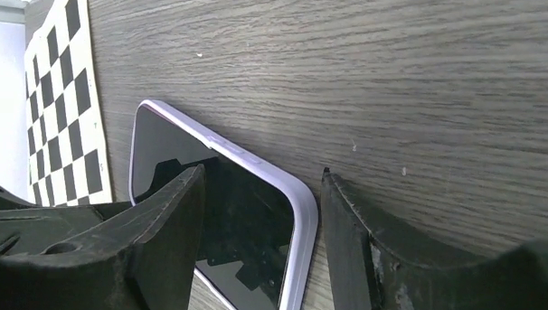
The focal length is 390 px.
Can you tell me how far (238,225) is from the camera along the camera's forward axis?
0.180m

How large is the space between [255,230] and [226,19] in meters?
0.104

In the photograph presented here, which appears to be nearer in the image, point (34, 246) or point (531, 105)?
point (531, 105)

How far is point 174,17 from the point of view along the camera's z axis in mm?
227

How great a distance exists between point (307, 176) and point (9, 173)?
60.5 centimetres

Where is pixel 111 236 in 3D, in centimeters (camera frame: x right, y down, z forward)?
(-3.5, 1.7, 8.4)

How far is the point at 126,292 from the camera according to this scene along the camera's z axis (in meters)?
0.069

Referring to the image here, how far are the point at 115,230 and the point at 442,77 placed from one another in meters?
0.101

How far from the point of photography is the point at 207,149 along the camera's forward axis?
194 millimetres

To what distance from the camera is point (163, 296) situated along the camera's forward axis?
0.307 feet

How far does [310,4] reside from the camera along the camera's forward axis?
15.3 cm

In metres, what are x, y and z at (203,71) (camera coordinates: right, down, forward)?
(-0.038, -0.045, 0.210)

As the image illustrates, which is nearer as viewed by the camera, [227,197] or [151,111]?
[227,197]

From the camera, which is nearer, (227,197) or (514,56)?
(514,56)

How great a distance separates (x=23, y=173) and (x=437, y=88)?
0.664 m

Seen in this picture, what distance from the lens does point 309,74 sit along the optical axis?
0.157 m

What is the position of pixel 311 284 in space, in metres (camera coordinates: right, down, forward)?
(0.016, 0.054, 0.167)

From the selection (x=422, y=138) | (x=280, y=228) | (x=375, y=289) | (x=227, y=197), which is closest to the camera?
(x=375, y=289)

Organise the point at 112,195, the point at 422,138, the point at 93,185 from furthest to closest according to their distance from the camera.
the point at 93,185 → the point at 112,195 → the point at 422,138

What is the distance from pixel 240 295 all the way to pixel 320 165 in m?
0.074

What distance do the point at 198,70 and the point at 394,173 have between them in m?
0.127

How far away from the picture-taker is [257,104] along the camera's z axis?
7.14 inches

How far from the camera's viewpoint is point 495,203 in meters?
0.112
